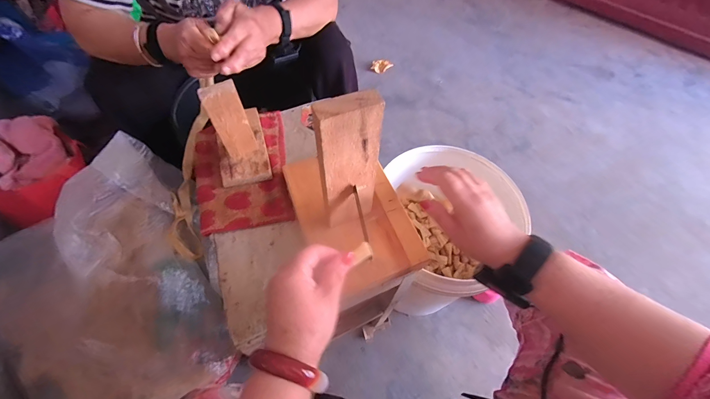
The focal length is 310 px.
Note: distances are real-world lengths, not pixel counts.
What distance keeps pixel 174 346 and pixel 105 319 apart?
12.6cm

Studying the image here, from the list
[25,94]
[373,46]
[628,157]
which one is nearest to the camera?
[25,94]

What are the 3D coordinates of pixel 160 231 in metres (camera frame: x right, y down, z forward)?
(-0.371, 0.061, 0.588)

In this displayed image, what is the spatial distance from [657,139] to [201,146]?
1499 millimetres

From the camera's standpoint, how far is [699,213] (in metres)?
0.964

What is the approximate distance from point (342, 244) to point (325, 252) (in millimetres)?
69

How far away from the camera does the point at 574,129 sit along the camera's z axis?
1143mm

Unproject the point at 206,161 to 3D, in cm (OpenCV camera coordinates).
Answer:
(-23.2, -6.0, 48.3)

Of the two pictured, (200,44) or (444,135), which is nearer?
(200,44)

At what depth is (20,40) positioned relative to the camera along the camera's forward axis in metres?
0.724

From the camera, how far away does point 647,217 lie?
3.184 feet

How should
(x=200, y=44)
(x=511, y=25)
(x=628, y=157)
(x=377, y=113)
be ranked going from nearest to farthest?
(x=377, y=113)
(x=200, y=44)
(x=628, y=157)
(x=511, y=25)

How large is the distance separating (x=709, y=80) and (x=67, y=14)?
210.3 centimetres

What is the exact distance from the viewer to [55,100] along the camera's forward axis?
2.796 feet

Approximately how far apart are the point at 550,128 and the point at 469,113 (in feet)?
1.008

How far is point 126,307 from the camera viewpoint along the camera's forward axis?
57.6 cm

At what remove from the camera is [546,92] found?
4.098 feet

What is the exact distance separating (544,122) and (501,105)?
0.561 ft

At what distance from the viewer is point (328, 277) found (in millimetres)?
301

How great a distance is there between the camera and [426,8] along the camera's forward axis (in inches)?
60.80

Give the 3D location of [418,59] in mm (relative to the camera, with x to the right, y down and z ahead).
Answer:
(270, -599, 1313)

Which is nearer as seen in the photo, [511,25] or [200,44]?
[200,44]

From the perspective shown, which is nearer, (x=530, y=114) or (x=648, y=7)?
(x=530, y=114)
